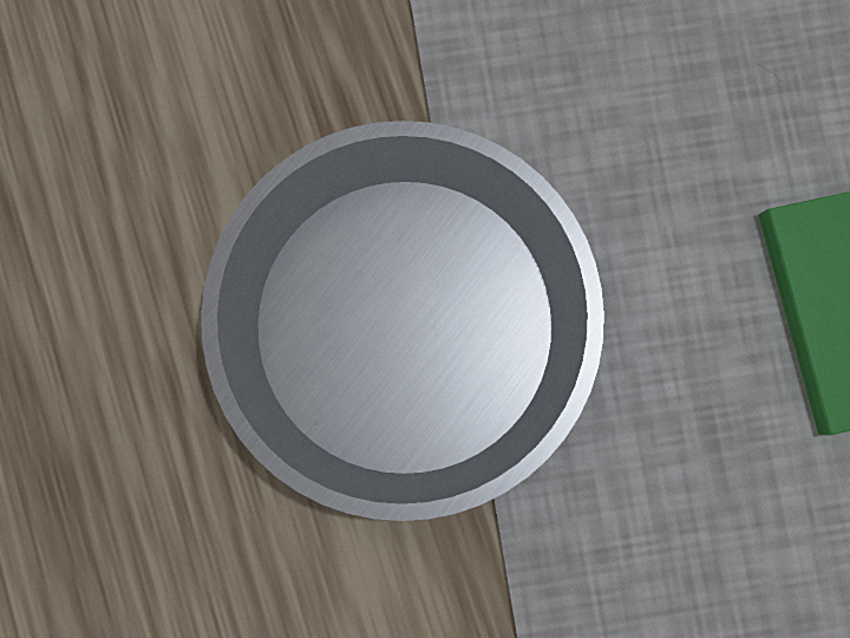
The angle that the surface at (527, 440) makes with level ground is 75°.
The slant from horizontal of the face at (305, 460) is 75°.
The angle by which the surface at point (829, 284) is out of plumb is 90°.
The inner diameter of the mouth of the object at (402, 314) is 11 cm.
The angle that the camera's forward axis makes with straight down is 7°.
